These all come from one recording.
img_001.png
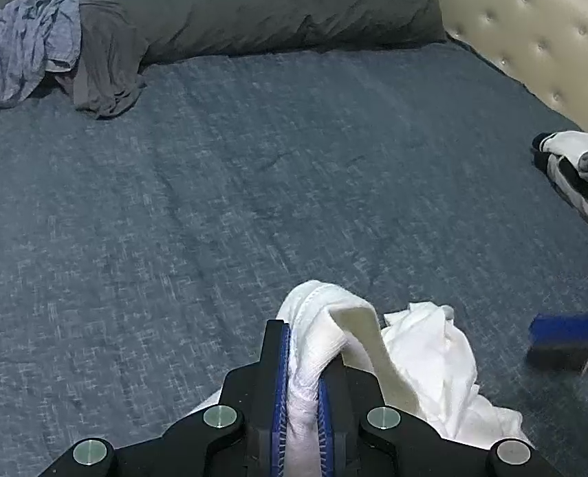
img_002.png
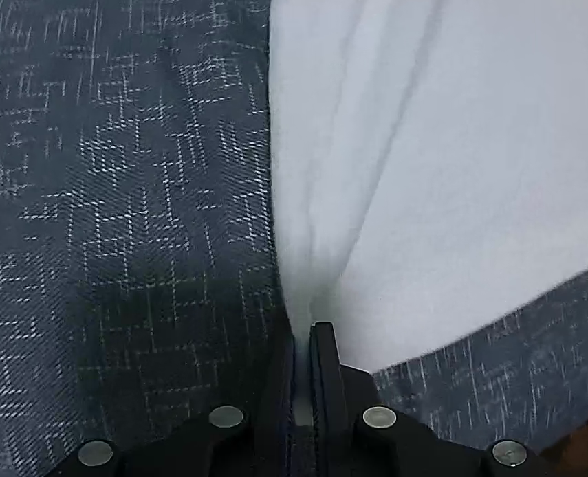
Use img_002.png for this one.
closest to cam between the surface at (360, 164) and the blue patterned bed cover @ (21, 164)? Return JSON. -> {"result": "blue patterned bed cover @ (21, 164)"}
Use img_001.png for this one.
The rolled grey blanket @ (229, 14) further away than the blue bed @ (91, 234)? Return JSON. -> {"result": true}
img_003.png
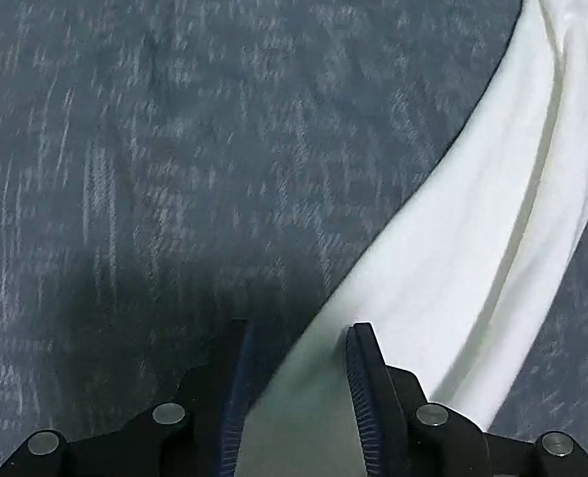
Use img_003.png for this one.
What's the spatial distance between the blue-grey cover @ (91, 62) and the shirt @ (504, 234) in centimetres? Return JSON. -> {"result_cm": 17.7}
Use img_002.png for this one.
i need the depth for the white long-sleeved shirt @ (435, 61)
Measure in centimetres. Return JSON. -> {"result_cm": 19.7}
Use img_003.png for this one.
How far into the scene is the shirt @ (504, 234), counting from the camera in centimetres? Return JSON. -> {"result_cm": 15.8}
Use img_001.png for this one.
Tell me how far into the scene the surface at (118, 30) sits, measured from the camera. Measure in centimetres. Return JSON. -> {"result_cm": 73.8}
